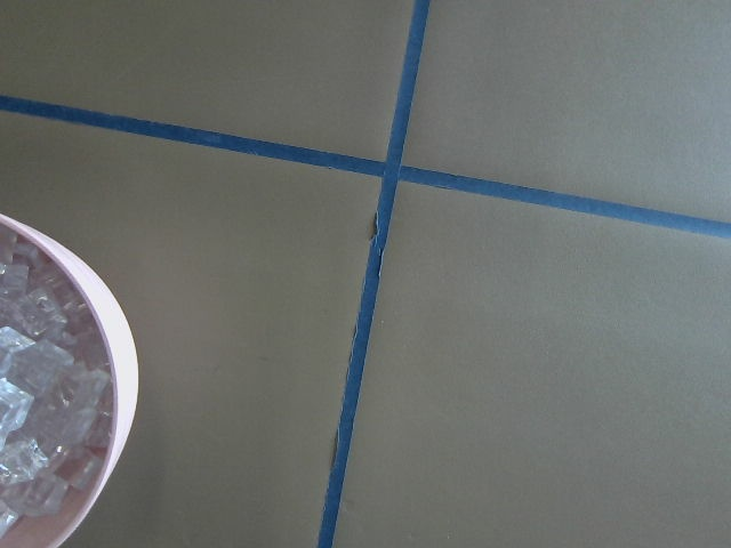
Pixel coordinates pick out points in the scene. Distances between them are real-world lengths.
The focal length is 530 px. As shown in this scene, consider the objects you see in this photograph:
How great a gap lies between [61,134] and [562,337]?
36.4cm

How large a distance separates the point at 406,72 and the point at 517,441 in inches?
10.30

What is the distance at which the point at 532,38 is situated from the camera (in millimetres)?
353

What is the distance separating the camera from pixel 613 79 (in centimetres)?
35.5

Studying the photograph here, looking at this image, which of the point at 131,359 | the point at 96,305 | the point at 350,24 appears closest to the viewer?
the point at 96,305

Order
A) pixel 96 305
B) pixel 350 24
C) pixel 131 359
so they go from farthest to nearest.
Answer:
pixel 350 24 > pixel 131 359 > pixel 96 305

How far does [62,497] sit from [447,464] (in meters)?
0.239

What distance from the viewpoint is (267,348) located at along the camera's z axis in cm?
35.8

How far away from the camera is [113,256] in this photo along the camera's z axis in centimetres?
35.5

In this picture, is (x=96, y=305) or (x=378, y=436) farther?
(x=378, y=436)

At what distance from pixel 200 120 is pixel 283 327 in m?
0.149

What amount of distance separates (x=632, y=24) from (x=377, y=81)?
175 millimetres

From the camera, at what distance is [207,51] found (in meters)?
0.351

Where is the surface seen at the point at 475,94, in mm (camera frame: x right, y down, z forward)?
(73, -119, 354)

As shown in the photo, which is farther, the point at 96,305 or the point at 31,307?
the point at 31,307

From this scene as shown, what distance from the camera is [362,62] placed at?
1.156ft

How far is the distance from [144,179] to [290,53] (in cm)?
12.9

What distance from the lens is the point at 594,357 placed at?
0.361 meters

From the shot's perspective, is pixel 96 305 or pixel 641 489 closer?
pixel 96 305

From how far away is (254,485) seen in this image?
0.361 m

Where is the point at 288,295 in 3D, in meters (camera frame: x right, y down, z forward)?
(-0.053, 0.015, 0.357)

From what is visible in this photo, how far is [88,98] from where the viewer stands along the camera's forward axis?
1.152 ft

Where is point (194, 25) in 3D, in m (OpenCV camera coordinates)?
(-0.114, -0.164, 0.350)
